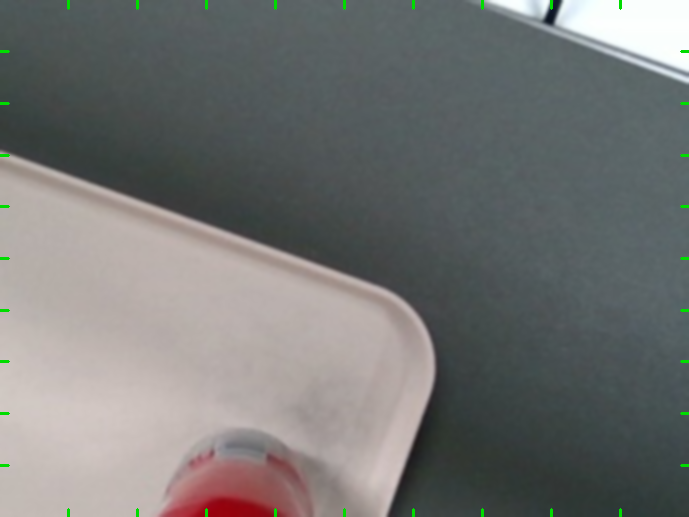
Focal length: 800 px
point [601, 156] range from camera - 364 millimetres
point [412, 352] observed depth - 337 millimetres
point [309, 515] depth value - 202 millimetres
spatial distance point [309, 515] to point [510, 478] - 160 millimetres
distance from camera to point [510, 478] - 338 millimetres
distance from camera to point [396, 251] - 347 millimetres
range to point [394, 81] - 358 millimetres
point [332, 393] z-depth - 334 millimetres
